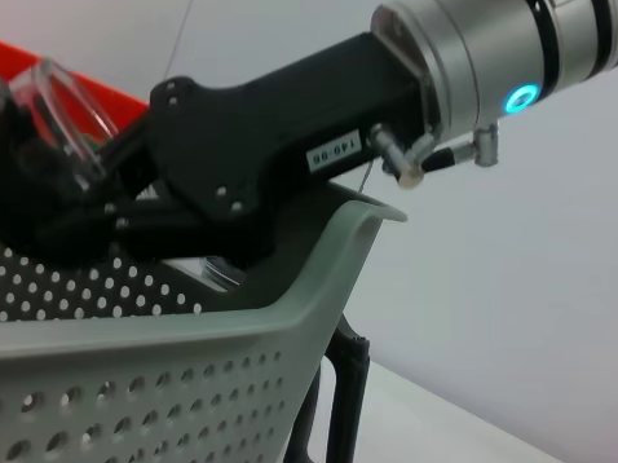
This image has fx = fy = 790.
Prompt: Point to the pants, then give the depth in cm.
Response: Can't see any pants.

